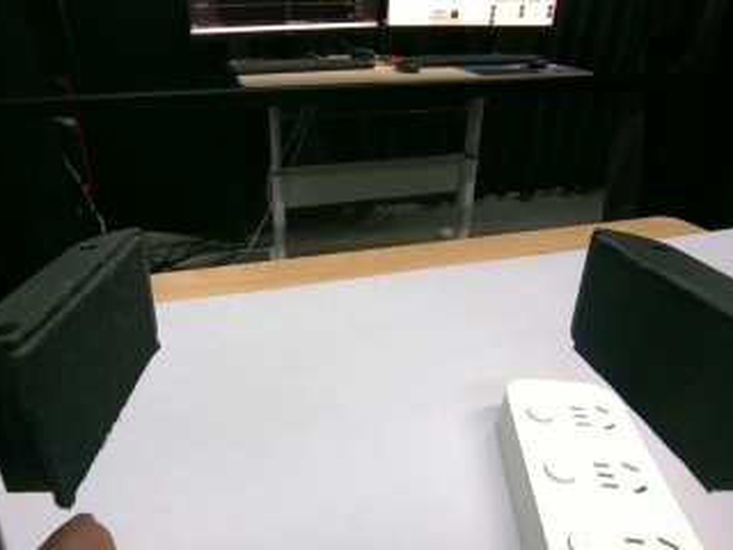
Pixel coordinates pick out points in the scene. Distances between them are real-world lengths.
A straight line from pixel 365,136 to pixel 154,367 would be 207 cm long.
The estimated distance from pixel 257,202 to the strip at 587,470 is 212 cm.
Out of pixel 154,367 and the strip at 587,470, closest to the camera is the strip at 587,470.
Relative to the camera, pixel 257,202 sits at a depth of 225 cm.
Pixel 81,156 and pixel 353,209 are 126 cm apart.
